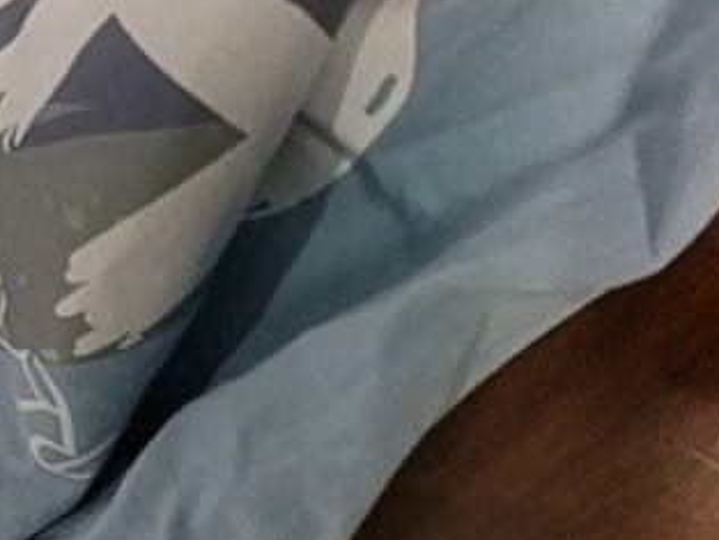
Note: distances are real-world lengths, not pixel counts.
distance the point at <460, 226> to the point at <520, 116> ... 2.1 cm.
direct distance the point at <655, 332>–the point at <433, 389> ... 4.7 cm.
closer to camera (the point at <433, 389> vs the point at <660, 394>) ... The point at <433, 389>.
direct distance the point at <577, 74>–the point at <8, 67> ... 9.9 cm.
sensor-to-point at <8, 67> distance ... 12.8 cm.
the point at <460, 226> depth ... 12.5 cm.
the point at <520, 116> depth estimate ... 11.6 cm.
